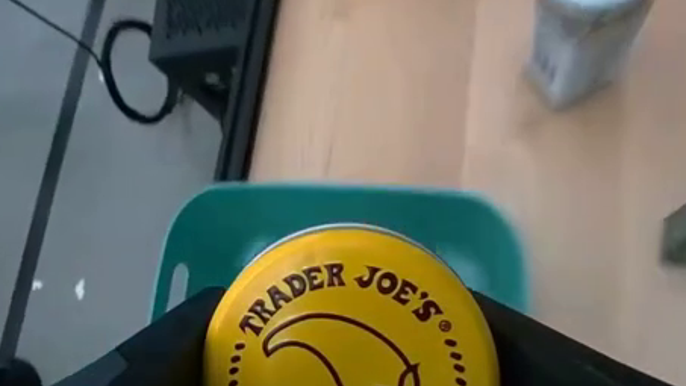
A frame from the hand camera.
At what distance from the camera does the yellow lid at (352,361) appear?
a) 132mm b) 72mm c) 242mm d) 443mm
b
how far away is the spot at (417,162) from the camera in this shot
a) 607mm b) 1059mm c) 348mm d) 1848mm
c
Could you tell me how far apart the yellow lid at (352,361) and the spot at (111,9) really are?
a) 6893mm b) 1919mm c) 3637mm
b
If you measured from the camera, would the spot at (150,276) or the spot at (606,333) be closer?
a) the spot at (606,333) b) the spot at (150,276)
a
